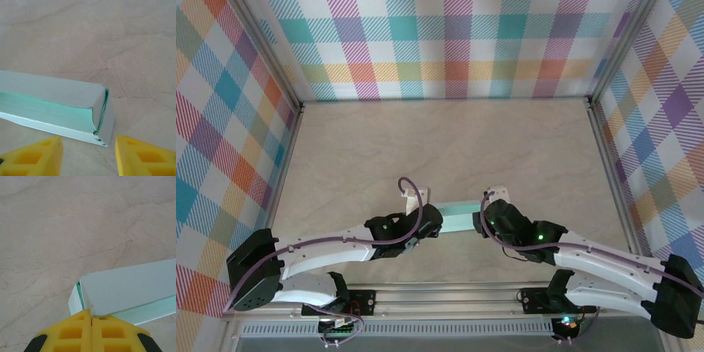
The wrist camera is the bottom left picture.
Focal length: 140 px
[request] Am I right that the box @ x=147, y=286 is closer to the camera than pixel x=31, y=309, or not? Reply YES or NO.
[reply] YES
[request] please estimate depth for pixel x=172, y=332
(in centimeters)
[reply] 21 centimeters
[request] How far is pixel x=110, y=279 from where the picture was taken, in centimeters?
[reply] 10 centimeters
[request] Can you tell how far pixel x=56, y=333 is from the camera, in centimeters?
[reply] 6 centimeters
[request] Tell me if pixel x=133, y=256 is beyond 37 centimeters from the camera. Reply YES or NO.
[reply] NO
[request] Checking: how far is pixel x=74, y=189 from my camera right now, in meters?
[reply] 0.27 meters
